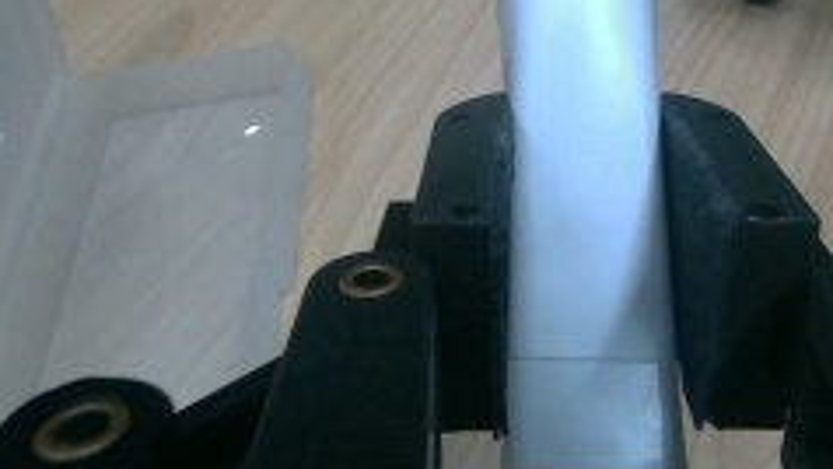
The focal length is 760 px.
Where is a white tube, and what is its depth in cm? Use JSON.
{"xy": [589, 341], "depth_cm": 8.8}
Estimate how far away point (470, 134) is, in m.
0.096
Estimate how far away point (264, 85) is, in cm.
24.4
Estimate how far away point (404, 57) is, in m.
0.246
